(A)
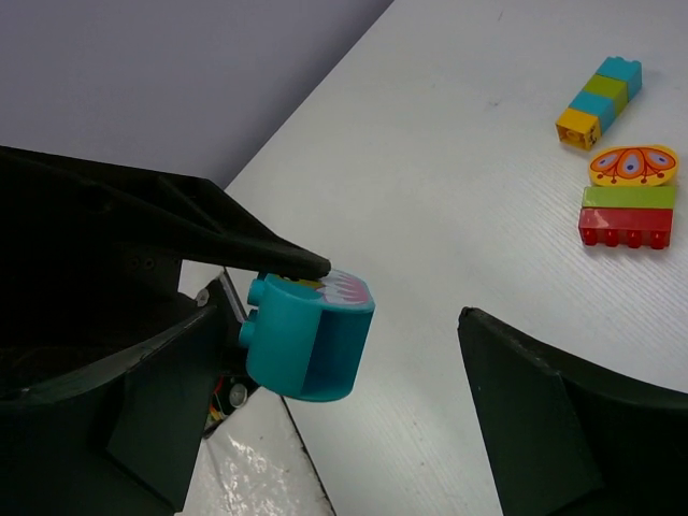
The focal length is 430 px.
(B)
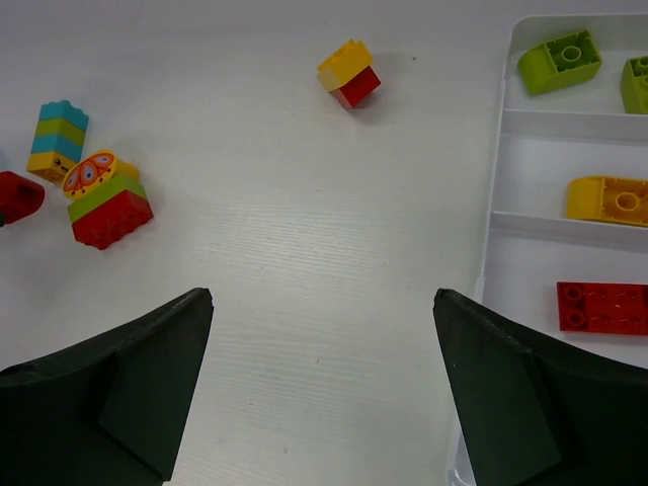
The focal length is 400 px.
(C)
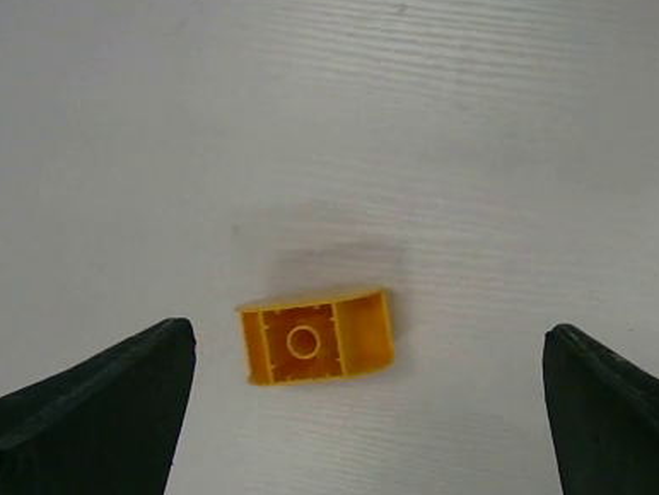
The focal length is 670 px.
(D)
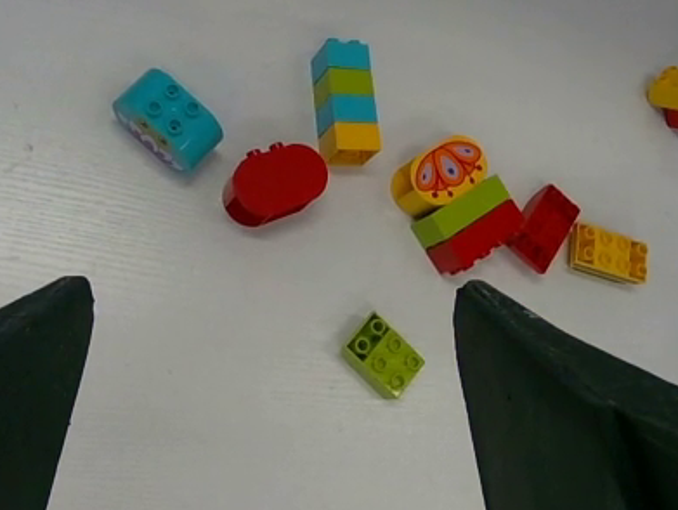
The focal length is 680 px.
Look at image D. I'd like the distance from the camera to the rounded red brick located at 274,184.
The rounded red brick located at 274,184 sits about 40.9 cm away.
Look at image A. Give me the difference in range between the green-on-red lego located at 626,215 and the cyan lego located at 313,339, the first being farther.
The green-on-red lego located at 626,215 is 20.6 cm farther back.
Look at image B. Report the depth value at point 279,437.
About 29.6 cm from the camera.
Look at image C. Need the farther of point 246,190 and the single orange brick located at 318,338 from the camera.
My answer is point 246,190.
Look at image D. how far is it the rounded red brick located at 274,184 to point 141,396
The distance is about 14.6 cm.
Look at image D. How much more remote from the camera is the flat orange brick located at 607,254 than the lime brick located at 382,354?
My estimate is 8.1 cm.
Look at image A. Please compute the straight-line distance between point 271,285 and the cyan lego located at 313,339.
Around 2.2 cm.
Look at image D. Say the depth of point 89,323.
14.7 cm from the camera.
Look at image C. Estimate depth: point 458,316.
Roughly 28.5 cm from the viewpoint.
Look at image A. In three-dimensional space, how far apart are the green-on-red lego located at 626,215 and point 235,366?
They're about 33.2 cm apart.
